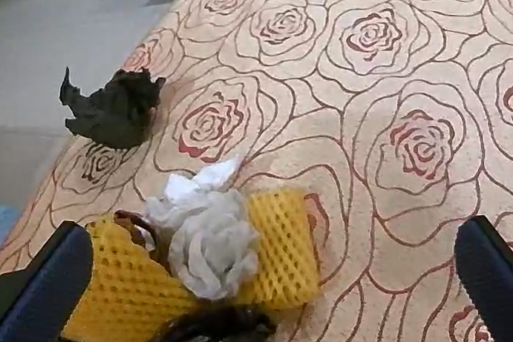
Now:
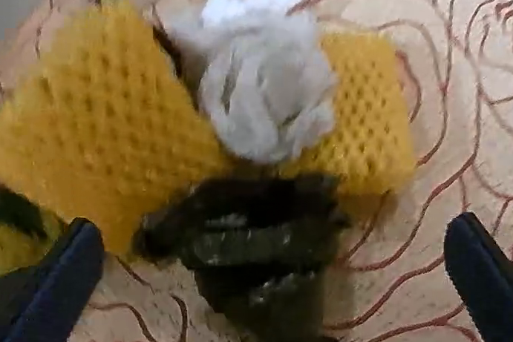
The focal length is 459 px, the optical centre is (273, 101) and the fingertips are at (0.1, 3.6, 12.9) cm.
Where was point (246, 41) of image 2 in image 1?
[193, 220]
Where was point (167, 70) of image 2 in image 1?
[144, 256]
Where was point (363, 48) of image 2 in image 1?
[279, 203]
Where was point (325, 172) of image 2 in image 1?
[257, 299]
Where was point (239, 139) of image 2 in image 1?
[197, 287]
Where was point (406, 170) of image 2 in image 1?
[311, 290]
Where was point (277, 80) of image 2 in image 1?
[213, 249]
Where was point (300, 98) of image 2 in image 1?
[231, 256]
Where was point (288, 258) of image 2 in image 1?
out of view
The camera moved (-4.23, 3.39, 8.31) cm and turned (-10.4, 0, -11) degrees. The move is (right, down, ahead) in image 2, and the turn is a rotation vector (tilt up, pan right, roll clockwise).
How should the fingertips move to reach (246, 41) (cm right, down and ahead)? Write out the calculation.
Same point in image 1: (193, 220)
Lens distortion: too large to triangulate
Estimated depth: about 16.5 cm
Right of the camera = (x - centre x) * depth / focal length = (246 - 273) * 16.5 / 459 = -1.0 cm
Down from the camera = (y - centre y) * depth / focal length = (41 - 101) * 16.5 / 459 = -2.2 cm
From the fingertips = (right, down, depth) - fingertips = (-1.0, -2.2, 16.5) - (0.1, 3.6, 12.9) = (-1.1, -5.8, 3.6) cm
Would the fingertips close on that exact spot? no
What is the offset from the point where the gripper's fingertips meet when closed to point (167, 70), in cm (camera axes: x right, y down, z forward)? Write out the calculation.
Same point in image 1: (144, 256)
Lens distortion: too large to triangulate
Estimated depth: about 13.6 cm
Right of the camera = (x - centre x) * depth / focal length = (167 - 273) * 13.6 / 459 = -3.1 cm
Down from the camera = (y - centre y) * depth / focal length = (70 - 101) * 13.6 / 459 = -0.9 cm
From the fingertips = (right, down, depth) - fingertips = (-3.1, -0.9, 13.6) - (0.1, 3.6, 12.9) = (-3.2, -4.5, 0.7) cm
Would the fingertips close on that exact spot? no
